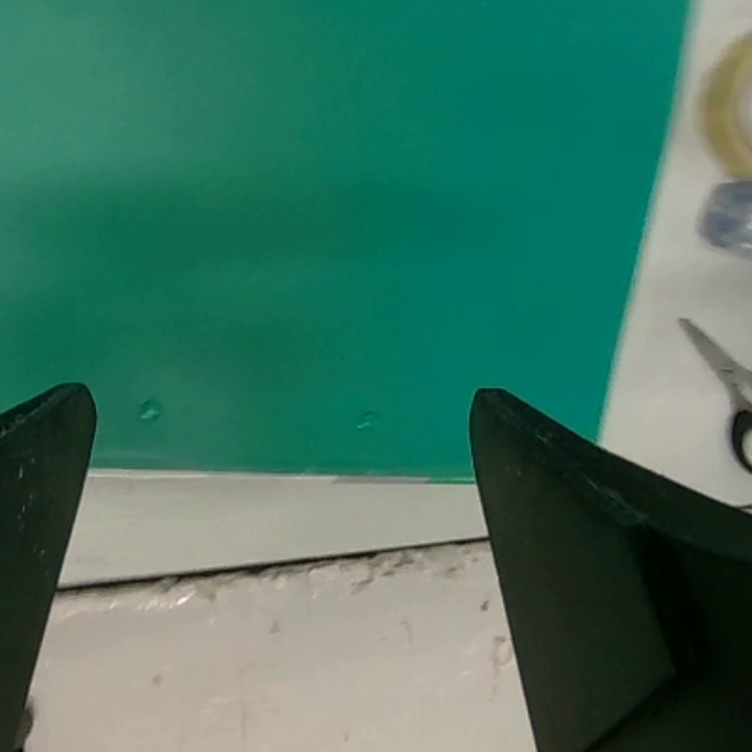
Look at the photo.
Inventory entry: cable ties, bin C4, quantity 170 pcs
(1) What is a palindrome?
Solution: A palindrome is a word or phrase that reads the same forwards and backwards.
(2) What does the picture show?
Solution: Two dark gripper fingers reach over a flat green sheet on a white surface, with scissors and a roll of tape at the right edge.
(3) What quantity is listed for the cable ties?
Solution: 170 pcs
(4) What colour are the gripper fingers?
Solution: Black
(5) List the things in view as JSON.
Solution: ["green sheet", "white surface", "scissors", "yellowish roll of tape", "translucent bluish-grey object", "black gripper fingers"]
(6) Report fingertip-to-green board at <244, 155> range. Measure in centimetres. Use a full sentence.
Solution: The green board at <244, 155> is located 14.0 cm from the end effector's fingertips.
